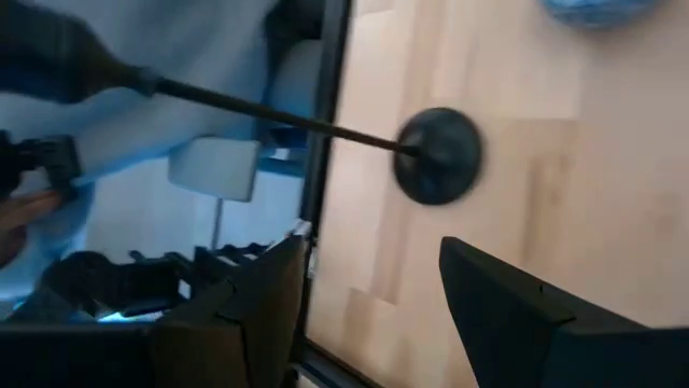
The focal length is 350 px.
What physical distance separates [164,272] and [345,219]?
28.2 cm

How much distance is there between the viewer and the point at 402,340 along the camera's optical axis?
10.29 inches

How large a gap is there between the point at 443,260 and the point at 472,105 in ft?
0.534

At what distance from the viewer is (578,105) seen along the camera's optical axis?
0.634 feet

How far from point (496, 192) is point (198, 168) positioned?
1.643 ft

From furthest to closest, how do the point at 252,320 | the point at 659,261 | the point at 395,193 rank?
1. the point at 395,193
2. the point at 659,261
3. the point at 252,320

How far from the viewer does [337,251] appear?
31.2 cm

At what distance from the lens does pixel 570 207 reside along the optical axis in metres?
0.193

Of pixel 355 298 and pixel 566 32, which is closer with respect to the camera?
pixel 566 32

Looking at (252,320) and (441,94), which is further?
(441,94)

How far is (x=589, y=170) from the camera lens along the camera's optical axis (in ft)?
0.616

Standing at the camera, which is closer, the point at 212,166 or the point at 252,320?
the point at 252,320

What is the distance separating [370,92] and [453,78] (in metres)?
0.075

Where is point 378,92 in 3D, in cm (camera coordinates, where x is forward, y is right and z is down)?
(29.1, 3.0, -8.3)

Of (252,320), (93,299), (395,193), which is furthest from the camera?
(93,299)

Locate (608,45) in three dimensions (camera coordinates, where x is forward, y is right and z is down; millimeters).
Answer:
(185, 142, -78)

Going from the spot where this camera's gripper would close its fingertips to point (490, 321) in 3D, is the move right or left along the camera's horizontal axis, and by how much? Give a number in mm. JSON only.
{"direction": "right", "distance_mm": 22}

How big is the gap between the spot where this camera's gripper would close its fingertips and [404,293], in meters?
0.168

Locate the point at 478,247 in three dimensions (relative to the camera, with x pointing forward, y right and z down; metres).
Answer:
(0.227, 0.088, 0.036)

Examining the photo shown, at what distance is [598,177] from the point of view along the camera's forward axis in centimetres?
18.5

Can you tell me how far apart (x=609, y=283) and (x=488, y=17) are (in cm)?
17.6

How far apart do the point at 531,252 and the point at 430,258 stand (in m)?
0.067

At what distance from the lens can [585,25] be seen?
177 millimetres

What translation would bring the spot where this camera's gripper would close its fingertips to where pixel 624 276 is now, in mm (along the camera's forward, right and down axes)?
(66, 132, 25)

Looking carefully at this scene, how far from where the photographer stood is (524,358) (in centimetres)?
6.6

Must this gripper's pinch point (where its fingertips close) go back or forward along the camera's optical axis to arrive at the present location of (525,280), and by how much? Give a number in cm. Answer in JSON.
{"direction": "back", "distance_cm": 3.5}

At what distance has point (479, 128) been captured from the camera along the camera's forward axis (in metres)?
0.231
